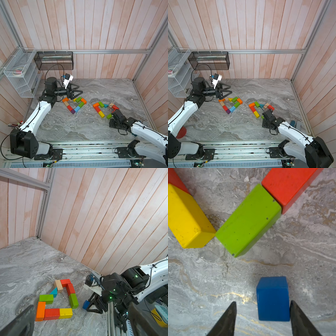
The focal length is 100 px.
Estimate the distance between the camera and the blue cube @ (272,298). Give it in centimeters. 8.8
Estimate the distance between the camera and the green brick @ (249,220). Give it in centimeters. 9.3
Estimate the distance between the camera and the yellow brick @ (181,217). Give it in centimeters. 11.2
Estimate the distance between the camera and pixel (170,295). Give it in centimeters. 16.1
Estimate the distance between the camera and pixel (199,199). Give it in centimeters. 13.7
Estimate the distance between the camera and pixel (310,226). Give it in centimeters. 10.3
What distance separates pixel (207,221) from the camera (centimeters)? 13.1
